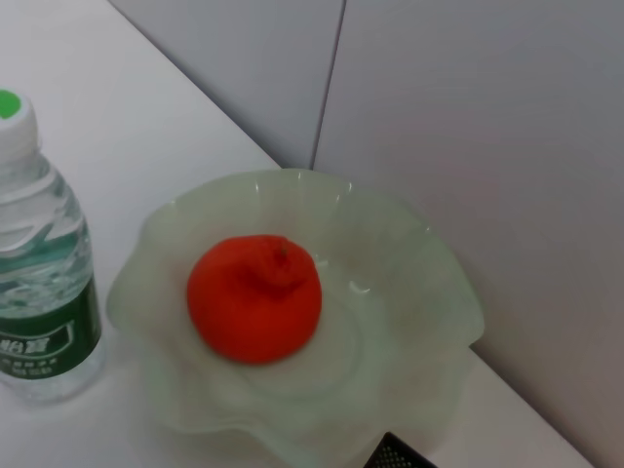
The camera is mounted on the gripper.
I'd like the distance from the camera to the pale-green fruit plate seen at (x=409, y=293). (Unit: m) 0.400 meters
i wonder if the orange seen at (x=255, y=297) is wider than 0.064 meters yes
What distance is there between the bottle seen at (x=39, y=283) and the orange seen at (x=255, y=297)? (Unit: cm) 12.0 centimeters
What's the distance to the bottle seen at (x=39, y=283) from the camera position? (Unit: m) 0.265 meters
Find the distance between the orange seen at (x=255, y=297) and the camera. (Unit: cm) 34.6 centimeters
